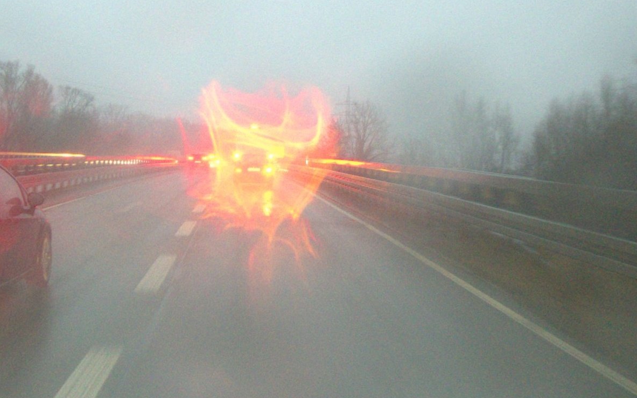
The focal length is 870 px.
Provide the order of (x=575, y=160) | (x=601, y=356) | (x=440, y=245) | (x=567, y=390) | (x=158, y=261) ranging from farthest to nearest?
(x=575, y=160) → (x=440, y=245) → (x=158, y=261) → (x=601, y=356) → (x=567, y=390)

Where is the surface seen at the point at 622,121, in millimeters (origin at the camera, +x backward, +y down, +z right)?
(-14595, -1212, 4973)

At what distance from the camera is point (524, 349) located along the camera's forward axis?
23.8 feet

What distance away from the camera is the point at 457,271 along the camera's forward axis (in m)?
11.6

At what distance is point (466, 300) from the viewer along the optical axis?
9.72 meters

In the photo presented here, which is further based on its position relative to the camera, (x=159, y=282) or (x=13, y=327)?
(x=159, y=282)

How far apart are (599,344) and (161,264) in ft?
19.1

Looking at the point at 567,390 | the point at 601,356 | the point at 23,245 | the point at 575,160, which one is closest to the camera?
the point at 567,390

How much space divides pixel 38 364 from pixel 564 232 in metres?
6.08

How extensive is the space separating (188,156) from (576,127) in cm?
5512

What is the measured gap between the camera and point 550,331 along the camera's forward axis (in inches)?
316

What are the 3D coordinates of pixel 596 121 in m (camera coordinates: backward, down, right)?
(-15.82, -1.33, 4.94)

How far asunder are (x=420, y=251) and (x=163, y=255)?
13.7ft

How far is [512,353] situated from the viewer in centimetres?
723

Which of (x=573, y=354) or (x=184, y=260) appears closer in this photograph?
(x=573, y=354)

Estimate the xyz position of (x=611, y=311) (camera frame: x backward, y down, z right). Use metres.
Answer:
(-8.87, 1.05, 2.89)

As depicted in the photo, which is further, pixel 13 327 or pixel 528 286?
pixel 528 286

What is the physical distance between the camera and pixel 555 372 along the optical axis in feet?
21.1

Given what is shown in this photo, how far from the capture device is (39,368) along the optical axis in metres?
6.01

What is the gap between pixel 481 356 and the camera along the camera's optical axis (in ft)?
22.6

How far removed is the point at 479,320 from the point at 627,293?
2.08 metres

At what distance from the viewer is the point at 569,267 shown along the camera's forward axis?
10.8 meters

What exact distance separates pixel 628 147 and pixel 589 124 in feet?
3.00
